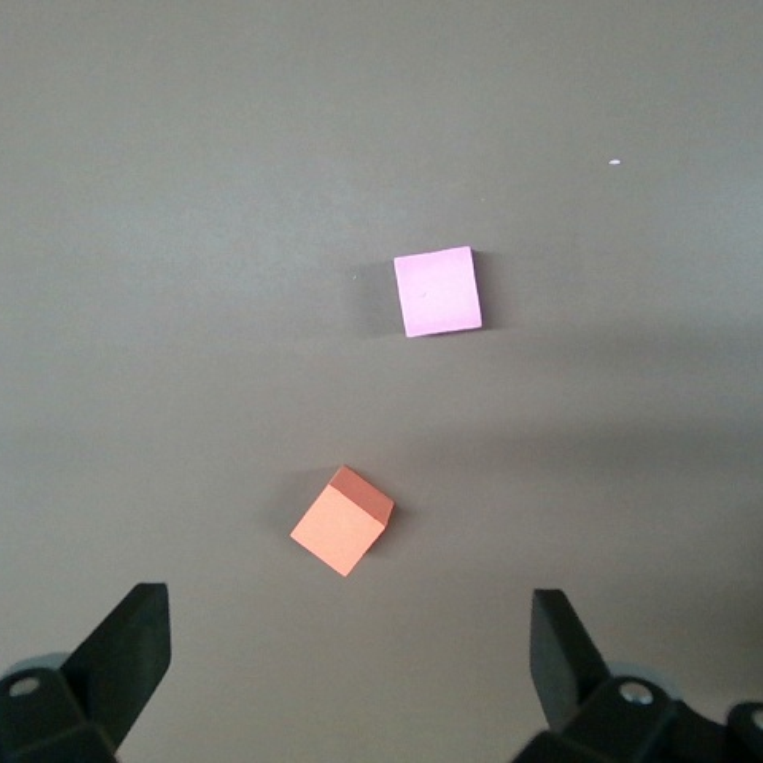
> How far away from the viewer does the loose pink cube located at x=436, y=290 sit?
A) 48 cm
B) 97 cm
C) 24 cm
A
> I'm wondering whether the loose orange cube located at x=342, y=520 is less wide than 3 cm.
A) No
B) Yes
A
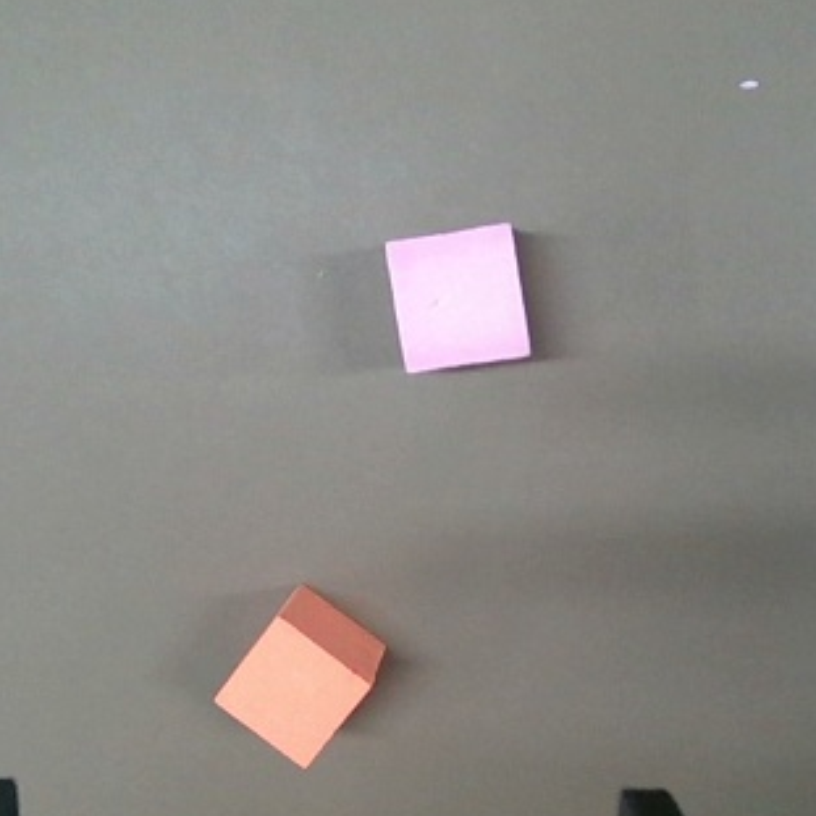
> How far away from the viewer does the loose orange cube sit?
A) 52 cm
B) 29 cm
A
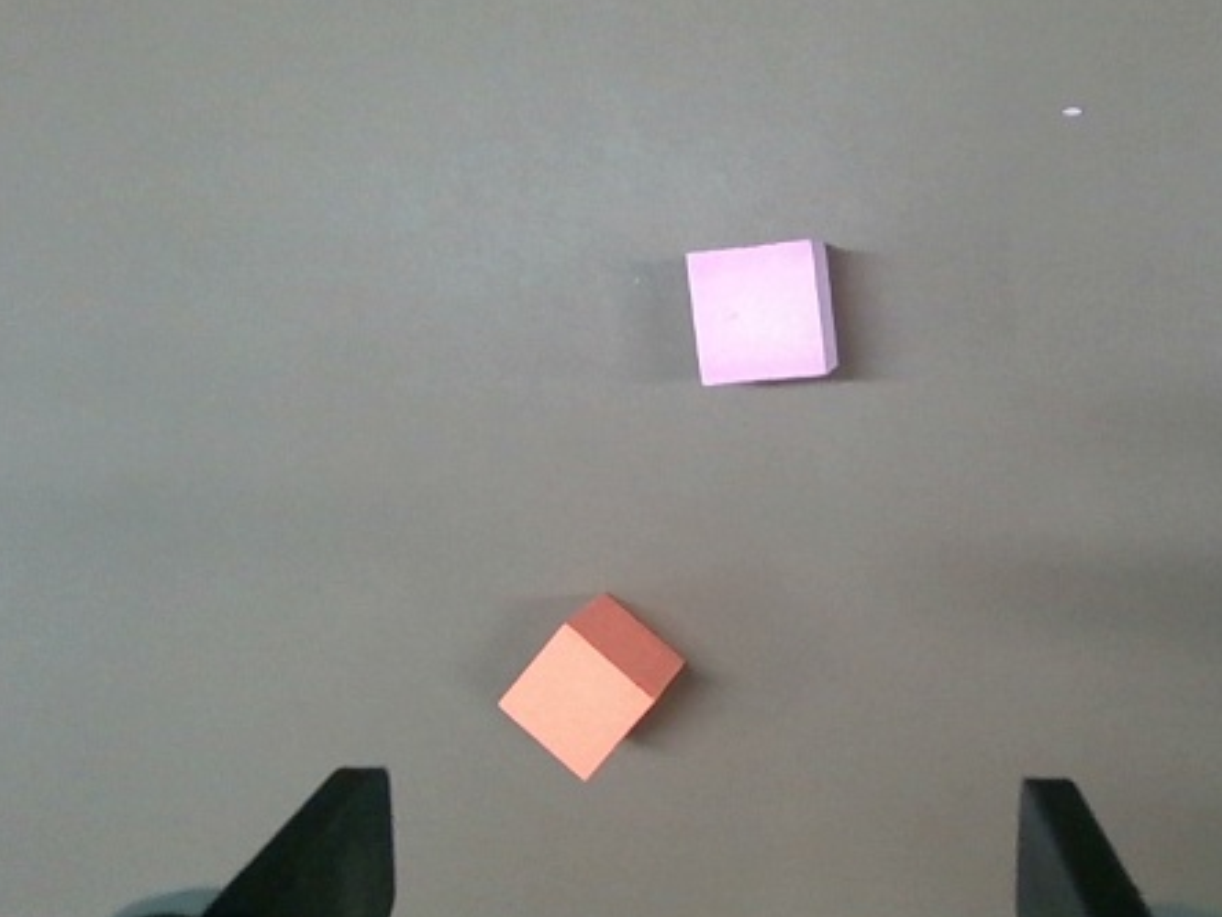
> How far away from the viewer does the loose orange cube located at x=593, y=689 sit?
A) 13 cm
B) 53 cm
C) 26 cm
B
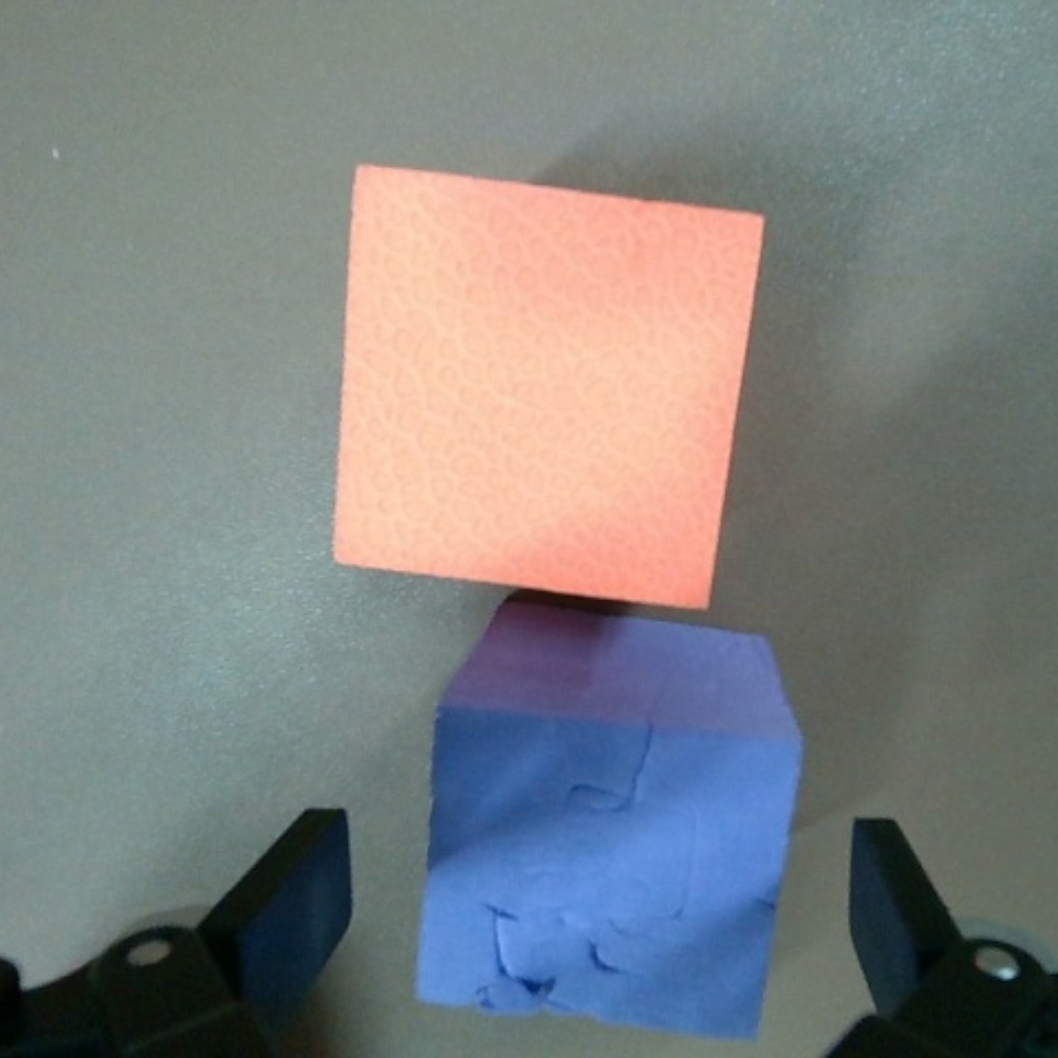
> How far away from the viewer does the purple block located at x=605, y=849 sit?
A) 31 cm
B) 15 cm
C) 142 cm
D) 66 cm
B
